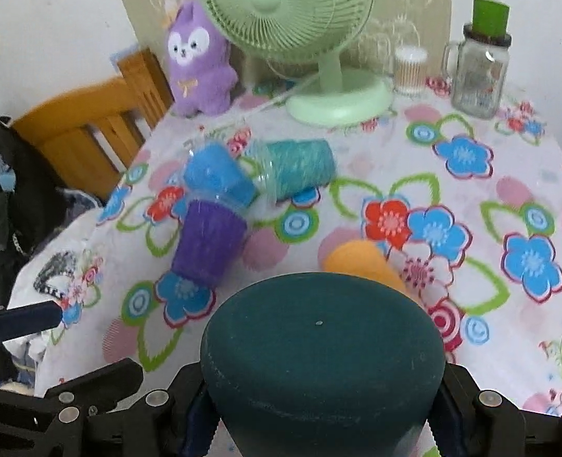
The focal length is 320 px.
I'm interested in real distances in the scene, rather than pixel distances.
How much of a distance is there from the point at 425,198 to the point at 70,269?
64.8 centimetres

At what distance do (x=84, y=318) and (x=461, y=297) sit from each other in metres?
0.442

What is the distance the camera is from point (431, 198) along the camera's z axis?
33.6cm

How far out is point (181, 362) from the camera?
288mm

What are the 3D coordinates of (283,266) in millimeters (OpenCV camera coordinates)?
(2, 39, 328)

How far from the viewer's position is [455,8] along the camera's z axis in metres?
0.389

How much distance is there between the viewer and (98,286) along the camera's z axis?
1.235 ft

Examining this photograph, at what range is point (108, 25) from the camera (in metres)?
0.511

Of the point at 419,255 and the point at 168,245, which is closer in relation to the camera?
the point at 419,255

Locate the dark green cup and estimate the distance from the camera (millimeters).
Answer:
(321, 381), 65 millimeters

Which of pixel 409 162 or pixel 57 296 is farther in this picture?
pixel 57 296

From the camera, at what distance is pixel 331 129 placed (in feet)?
1.479

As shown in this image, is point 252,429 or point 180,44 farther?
point 180,44

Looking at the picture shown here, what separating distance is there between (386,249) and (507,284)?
13.1 centimetres

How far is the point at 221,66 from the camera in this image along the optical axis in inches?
19.88

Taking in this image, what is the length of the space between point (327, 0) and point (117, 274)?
15.88 inches

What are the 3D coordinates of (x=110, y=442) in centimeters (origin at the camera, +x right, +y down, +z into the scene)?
(-4.8, 5.5, 6.3)

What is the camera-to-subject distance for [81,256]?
0.420 meters
